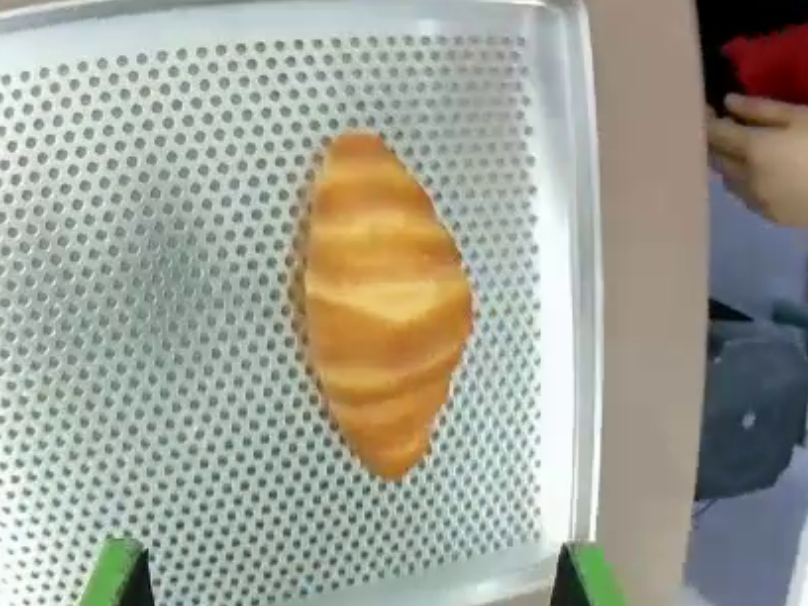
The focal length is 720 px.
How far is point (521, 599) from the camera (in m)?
0.383
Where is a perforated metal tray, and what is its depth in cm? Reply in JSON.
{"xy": [16, 262], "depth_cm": 27.2}
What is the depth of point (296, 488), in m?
0.328
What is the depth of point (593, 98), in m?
0.311
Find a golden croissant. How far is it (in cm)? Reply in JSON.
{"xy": [385, 303], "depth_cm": 26.7}
